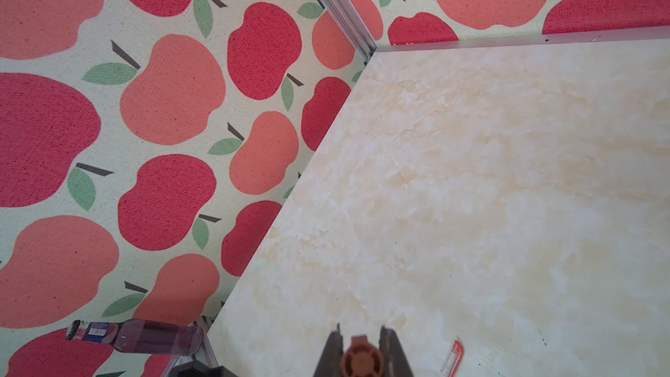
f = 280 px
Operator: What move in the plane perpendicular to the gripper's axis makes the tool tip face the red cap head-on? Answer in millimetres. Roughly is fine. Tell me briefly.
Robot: 107 mm to the right and 221 mm down, roughly.
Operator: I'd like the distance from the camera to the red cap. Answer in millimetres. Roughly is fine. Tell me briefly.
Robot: Roughly 318 mm from the viewpoint.
